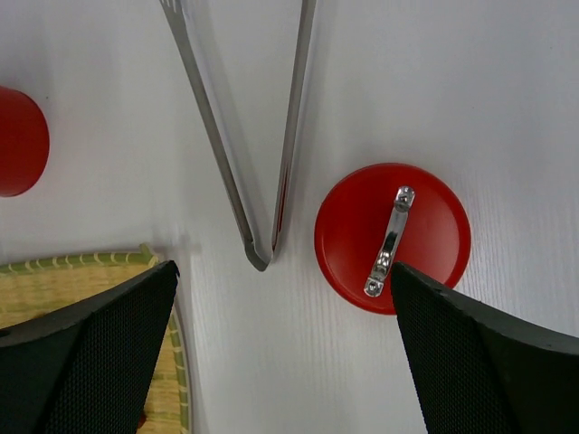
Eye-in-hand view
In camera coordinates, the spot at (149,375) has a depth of 12.4 cm.
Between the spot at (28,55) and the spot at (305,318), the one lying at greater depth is the spot at (28,55).
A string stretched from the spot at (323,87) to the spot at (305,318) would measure 17.9 cm.
